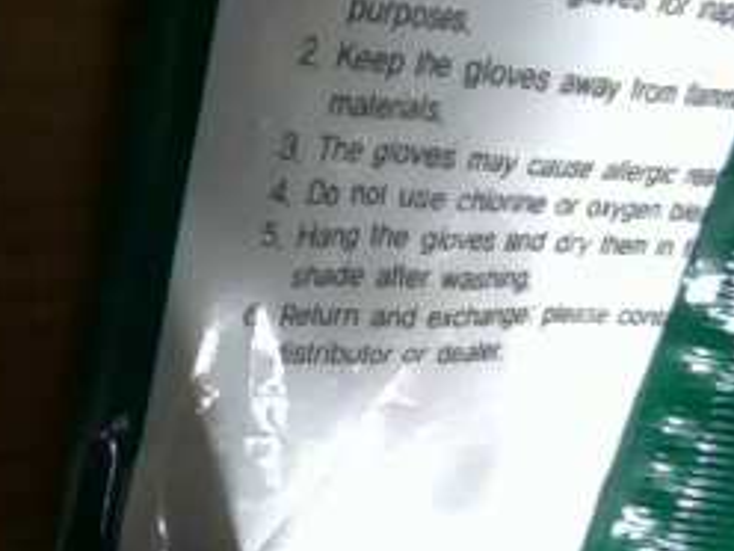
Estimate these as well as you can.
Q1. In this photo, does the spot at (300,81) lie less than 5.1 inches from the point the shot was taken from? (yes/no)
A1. yes

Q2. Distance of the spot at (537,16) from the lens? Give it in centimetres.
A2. It's roughly 7.9 centimetres from the lens.

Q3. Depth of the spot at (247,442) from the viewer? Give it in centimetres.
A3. It's about 8.1 centimetres away.

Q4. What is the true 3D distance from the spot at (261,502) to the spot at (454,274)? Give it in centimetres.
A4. Roughly 2.6 centimetres in a straight line.

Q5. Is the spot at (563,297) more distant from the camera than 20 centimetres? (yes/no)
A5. no

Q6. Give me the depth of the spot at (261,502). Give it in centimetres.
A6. Somewhere near 8.5 centimetres.

